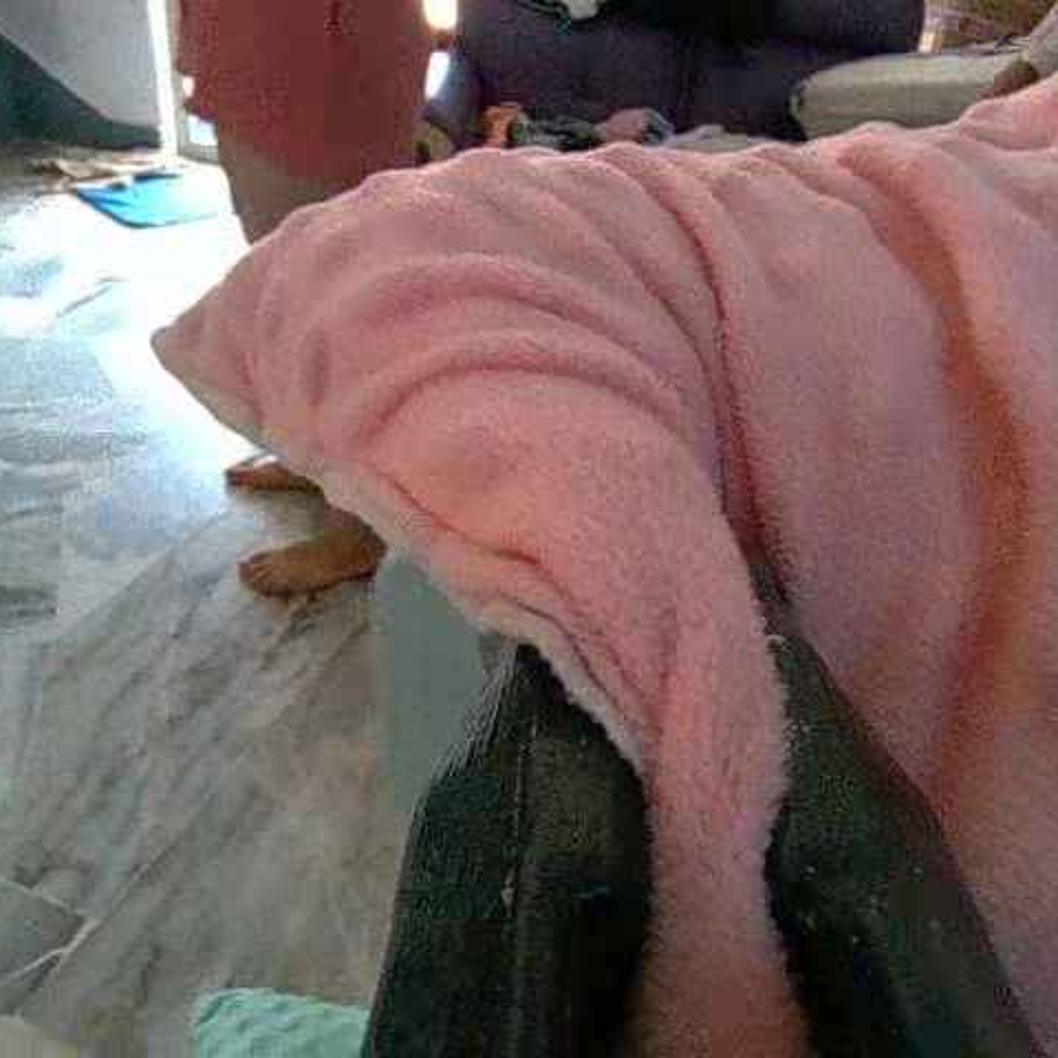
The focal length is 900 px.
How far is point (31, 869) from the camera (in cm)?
89.9
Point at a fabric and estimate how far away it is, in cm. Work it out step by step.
Position in the image: (314, 82)
Edge pixels: (192, 92), (422, 92)
Size in the image = 422 − 192 = 230 px
Actual size ≈ 23.8 cm
Depth = focal length × actual size ÷ size in the image = 900 × 23.8 ÷ 230 = 93.1 cm
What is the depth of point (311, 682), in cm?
115.5
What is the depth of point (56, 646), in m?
1.126
